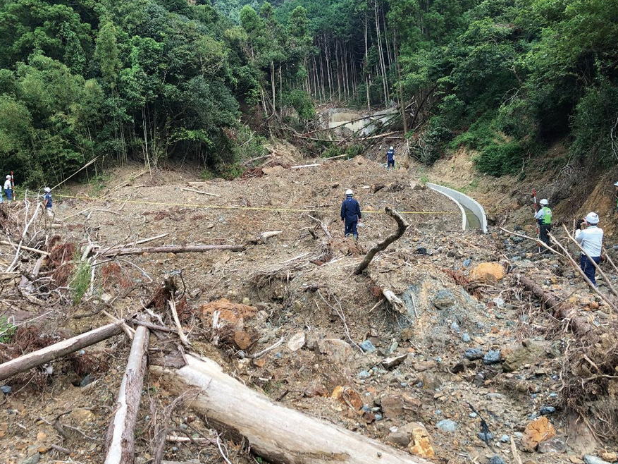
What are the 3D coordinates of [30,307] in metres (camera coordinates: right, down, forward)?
(-3.93, 1.06, 6.04)

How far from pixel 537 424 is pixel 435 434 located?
0.84m

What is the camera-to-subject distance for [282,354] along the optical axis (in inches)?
193

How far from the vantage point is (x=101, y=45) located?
1918cm

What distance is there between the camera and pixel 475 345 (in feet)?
15.8

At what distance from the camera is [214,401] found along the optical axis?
3.61 meters

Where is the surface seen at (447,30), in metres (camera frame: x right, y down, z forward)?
(9.00, -13.03, 27.33)

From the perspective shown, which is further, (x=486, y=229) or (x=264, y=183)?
(x=264, y=183)

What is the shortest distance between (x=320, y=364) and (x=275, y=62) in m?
28.0

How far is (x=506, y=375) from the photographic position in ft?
13.9

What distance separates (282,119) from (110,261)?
23.3 meters

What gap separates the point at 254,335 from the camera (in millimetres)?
5201

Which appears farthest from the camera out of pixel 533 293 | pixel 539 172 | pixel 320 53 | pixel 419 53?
pixel 320 53

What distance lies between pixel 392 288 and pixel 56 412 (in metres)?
3.91

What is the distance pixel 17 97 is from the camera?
57.8ft

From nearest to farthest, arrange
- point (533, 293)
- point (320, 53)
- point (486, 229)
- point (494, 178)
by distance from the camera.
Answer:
point (533, 293)
point (486, 229)
point (494, 178)
point (320, 53)

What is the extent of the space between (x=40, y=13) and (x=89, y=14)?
3.20 meters

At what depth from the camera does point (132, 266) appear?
8.28m

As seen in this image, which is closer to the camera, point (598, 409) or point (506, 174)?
point (598, 409)

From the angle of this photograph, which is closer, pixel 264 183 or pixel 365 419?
pixel 365 419

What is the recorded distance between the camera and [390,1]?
97.6 ft

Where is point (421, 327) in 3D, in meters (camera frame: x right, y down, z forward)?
(1.35, 1.15, 5.10)

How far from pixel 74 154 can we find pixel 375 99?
26.4 m
